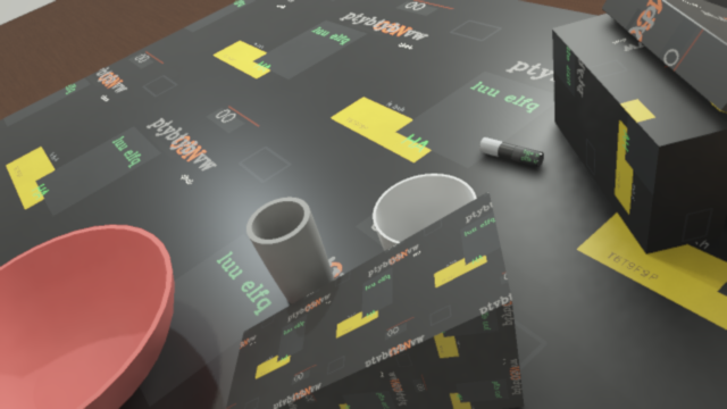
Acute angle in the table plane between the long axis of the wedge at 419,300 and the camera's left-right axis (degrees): 2
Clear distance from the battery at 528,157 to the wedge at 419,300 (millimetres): 108
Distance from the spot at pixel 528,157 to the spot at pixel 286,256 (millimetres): 175
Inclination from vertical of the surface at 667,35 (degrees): 32
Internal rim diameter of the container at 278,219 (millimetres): 30
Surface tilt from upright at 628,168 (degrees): 0
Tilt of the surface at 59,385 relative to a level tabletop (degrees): 0
